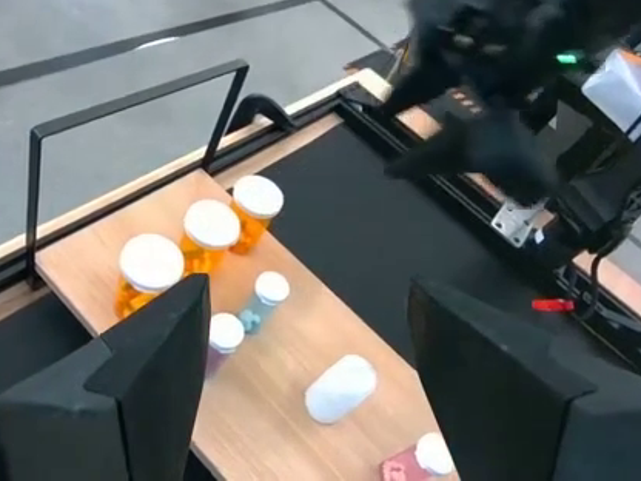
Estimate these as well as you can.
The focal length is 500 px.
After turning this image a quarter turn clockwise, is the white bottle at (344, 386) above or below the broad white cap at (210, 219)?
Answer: Below
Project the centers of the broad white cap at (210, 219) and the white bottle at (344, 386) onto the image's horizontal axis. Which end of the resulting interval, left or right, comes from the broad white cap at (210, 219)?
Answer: Left
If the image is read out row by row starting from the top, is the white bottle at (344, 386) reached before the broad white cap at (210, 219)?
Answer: No
